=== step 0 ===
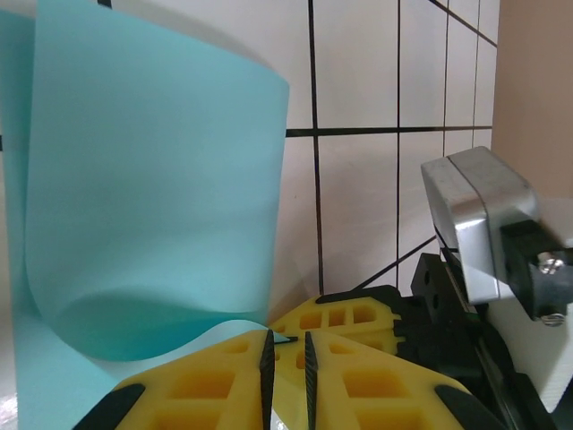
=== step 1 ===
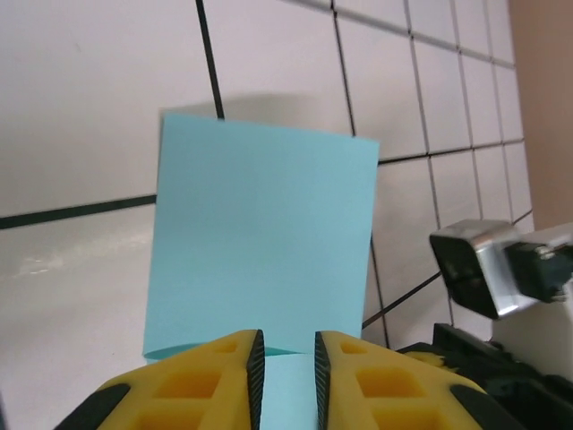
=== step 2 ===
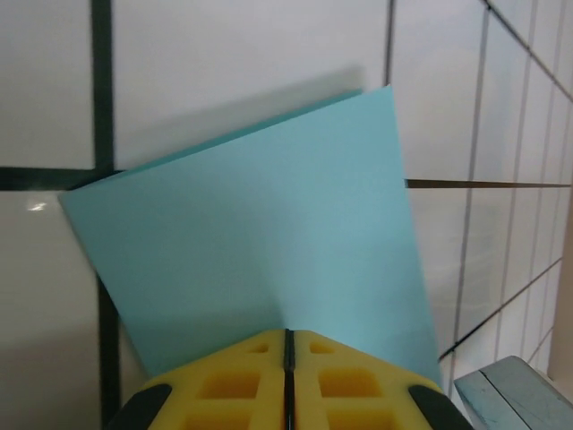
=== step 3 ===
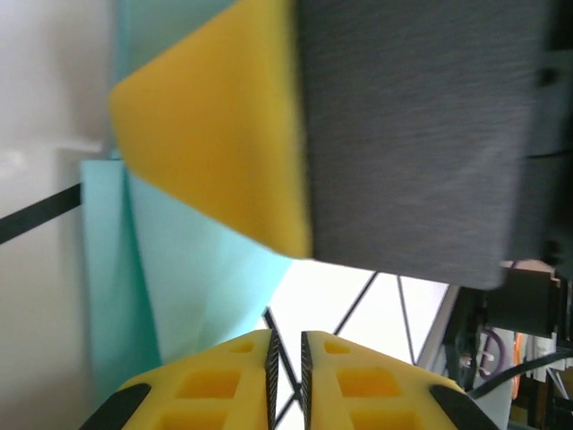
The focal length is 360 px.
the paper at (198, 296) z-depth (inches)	3.7
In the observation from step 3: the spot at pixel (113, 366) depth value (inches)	3.1
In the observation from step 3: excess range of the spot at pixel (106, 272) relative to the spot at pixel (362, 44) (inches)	1.4
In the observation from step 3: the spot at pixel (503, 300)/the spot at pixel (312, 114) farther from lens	spot at pixel (503, 300)
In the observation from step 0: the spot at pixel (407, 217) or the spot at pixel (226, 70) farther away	spot at pixel (407, 217)
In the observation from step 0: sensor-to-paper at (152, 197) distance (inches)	4.7
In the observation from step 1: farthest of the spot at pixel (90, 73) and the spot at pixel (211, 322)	spot at pixel (211, 322)
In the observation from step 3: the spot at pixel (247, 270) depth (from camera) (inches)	4.2
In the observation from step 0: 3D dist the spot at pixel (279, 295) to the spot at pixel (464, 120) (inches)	12.2
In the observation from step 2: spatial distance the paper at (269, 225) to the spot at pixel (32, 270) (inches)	2.1
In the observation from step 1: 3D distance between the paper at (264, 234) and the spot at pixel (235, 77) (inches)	3.1
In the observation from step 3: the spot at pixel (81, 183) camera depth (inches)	2.8
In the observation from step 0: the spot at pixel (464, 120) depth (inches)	14.6
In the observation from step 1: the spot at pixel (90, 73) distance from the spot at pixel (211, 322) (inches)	4.2
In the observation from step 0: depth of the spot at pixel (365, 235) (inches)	9.2
